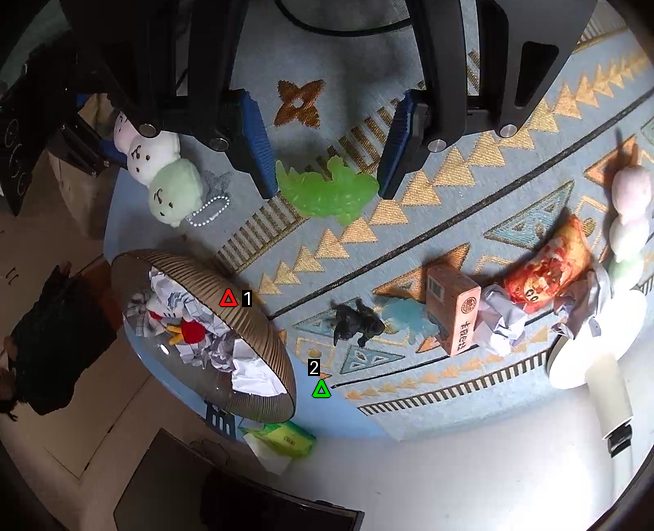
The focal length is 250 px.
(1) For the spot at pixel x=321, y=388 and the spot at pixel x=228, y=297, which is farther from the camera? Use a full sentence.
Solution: Depth comparison of the spot at pixel x=321, y=388 and the spot at pixel x=228, y=297: the farther is the spot at pixel x=321, y=388.
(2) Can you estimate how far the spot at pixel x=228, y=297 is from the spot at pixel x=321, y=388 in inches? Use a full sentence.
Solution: The Euclidean distance from the spot at pixel x=321, y=388 to the spot at pixel x=228, y=297 measures 8 inches.
